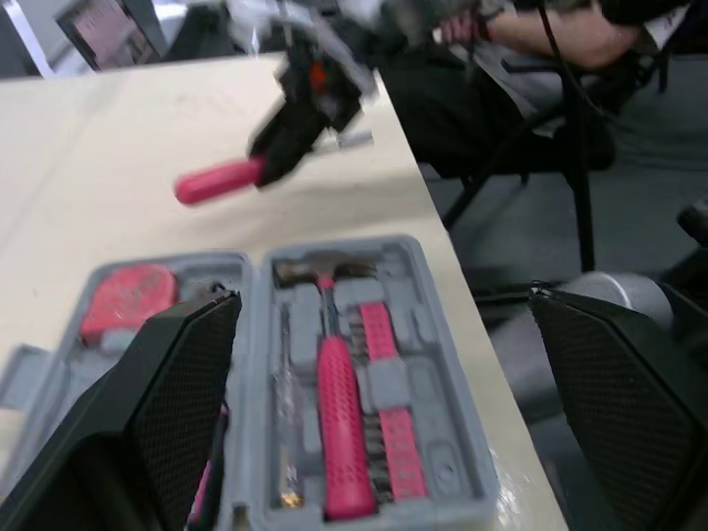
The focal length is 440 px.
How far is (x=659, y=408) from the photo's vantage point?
0.062 metres

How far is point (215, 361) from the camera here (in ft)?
0.277

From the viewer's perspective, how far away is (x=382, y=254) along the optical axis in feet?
1.063

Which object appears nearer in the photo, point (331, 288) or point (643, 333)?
point (643, 333)

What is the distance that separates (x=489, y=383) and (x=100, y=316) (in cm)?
25.1

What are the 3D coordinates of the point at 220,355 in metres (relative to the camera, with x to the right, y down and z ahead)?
(-0.027, 0.018, 0.088)

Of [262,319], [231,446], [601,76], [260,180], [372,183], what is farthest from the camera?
[601,76]

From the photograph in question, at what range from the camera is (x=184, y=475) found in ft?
0.228

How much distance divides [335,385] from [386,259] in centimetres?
11.2

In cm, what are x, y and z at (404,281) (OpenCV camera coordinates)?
(3.6, 1.1, 31.9)

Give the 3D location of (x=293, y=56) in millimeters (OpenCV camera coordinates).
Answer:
(-43, -148, 307)

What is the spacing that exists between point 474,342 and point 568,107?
31.87 inches

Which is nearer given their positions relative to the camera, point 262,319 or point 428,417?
point 428,417

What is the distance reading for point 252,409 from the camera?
23.9 cm

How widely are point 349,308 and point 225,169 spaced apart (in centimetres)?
15.3

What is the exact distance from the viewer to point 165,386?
0.064 meters

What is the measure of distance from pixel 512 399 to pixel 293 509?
0.137 m

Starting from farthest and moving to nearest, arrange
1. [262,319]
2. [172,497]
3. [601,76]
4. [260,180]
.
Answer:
[601,76] → [260,180] → [262,319] → [172,497]

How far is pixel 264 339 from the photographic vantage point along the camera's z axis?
27.4cm

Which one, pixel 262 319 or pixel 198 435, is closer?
pixel 198 435

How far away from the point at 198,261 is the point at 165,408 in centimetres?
27.0

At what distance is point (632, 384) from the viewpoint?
0.220ft

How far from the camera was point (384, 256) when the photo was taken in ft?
1.065
